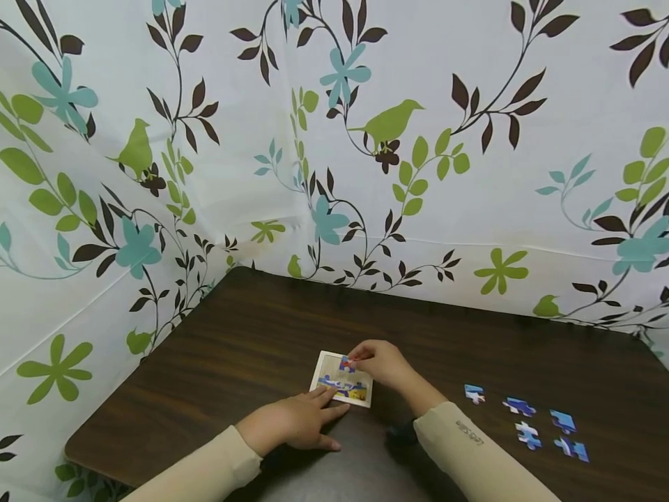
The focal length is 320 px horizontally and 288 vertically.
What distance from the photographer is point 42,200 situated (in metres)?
0.34

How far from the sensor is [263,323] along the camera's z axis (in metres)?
0.74

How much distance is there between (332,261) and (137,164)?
45.7 cm

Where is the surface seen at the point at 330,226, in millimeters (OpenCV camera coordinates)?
(-9, -57, 671)

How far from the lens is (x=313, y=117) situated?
55.4 cm

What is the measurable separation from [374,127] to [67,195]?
46.8 centimetres

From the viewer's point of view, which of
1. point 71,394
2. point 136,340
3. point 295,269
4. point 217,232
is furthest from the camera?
point 295,269

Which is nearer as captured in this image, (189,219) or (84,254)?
(84,254)

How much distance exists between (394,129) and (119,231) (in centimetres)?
48.2

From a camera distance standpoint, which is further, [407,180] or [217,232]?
[217,232]

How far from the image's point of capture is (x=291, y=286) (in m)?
0.90

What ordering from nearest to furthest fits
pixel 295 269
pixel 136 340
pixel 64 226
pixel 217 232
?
pixel 64 226 → pixel 136 340 → pixel 217 232 → pixel 295 269

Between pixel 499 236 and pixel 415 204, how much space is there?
181 mm

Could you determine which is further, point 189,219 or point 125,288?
point 189,219

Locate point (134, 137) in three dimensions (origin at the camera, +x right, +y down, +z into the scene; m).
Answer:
(-0.279, -0.177, 0.417)

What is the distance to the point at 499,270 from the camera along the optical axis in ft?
2.33

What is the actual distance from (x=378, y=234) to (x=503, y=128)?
0.28 meters

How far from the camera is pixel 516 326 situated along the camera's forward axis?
80.6cm

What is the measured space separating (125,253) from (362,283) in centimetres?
52.3

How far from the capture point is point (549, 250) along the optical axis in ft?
2.17

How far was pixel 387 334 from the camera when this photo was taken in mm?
742

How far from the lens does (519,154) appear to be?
22.15 inches

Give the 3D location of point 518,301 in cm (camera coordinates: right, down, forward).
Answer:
(40.6, 12.5, 76.7)
